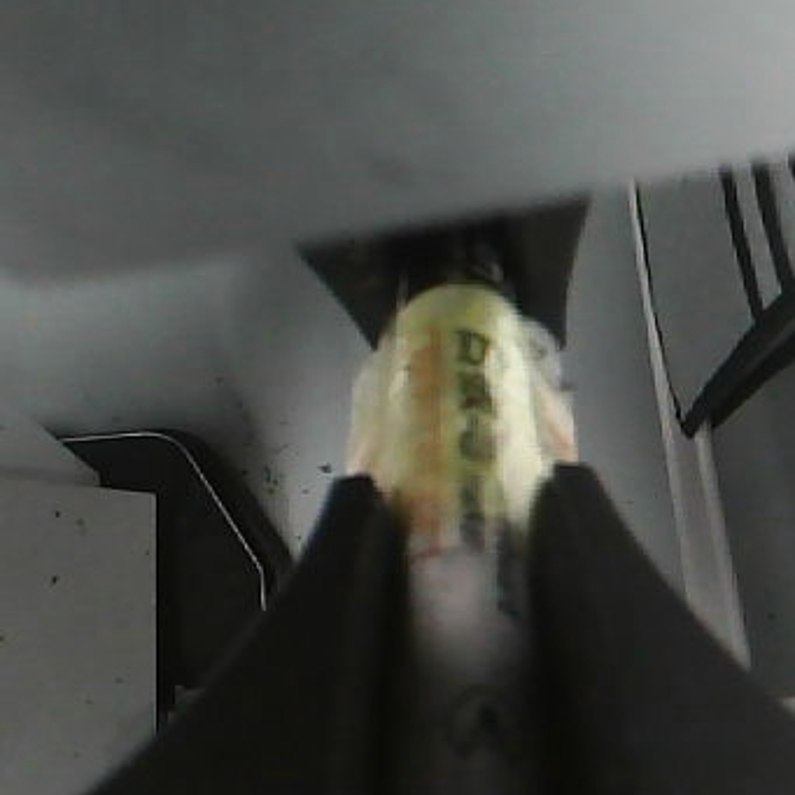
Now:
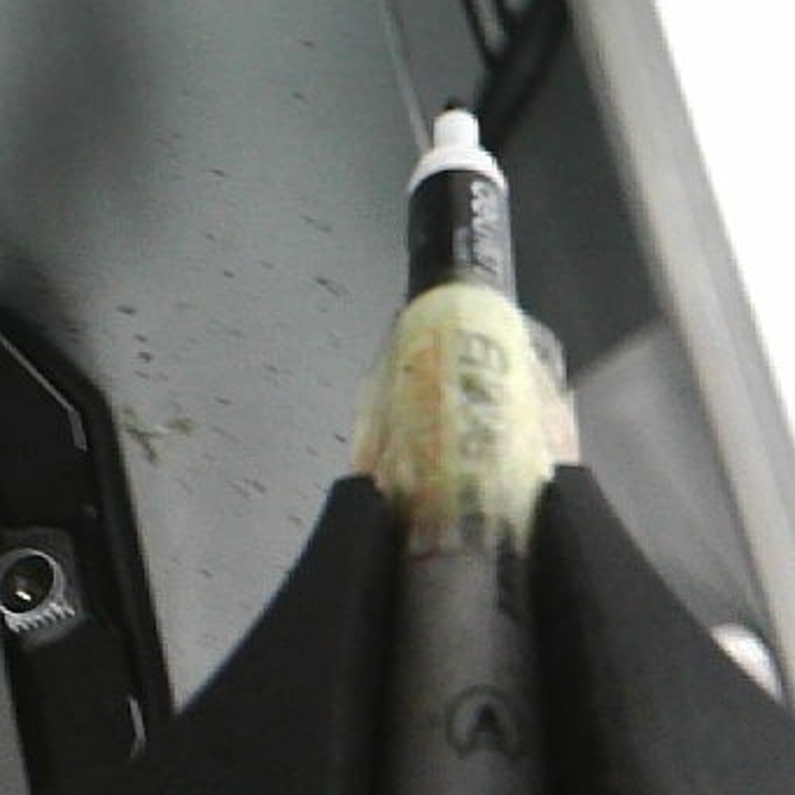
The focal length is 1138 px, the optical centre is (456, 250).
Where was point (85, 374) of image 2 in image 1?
[274, 524]
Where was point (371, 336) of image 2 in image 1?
hidden
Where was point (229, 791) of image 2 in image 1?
on the gripper
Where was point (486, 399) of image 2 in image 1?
moved
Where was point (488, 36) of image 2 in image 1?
[761, 282]
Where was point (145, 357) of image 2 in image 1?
hidden
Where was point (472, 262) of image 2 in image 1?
moved
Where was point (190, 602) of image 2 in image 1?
hidden
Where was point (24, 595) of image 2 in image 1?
hidden
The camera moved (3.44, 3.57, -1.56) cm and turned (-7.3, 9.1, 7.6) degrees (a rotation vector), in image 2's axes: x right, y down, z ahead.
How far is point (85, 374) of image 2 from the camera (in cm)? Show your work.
Same point in image 1: (274, 524)
Lens distortion: small
Corrected for the turn = (274, 524) rotated by (7.3, -9.1, -7.6) degrees = (119, 415)
Parallax in y = 415 - 374 = 41 px
Pixels from centre = 415 - 250 = 165 px
Depth = (focal length · move down - pixels from centre · move ahead) / parallax = (1138 · 3.57 - 165 · (-1.56)) / 41 = (4062.66 - (-257.4)) / 41 = 4320.06 / 41 = 105.4 cm
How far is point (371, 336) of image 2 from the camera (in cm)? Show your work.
Same point in image 1: hidden, so can't triangulate
Depth by eye ≈ 109.4 cm
